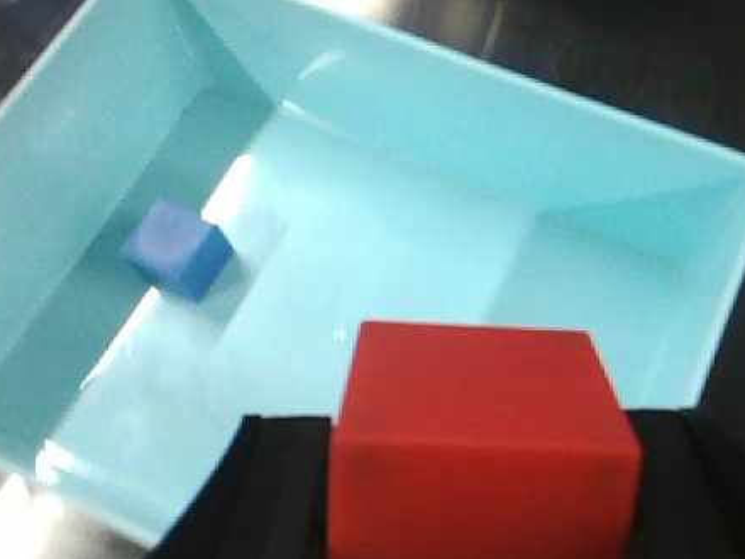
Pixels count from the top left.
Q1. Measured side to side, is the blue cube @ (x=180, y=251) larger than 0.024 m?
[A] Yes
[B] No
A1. A

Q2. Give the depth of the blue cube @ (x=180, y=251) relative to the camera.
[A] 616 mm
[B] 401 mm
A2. B

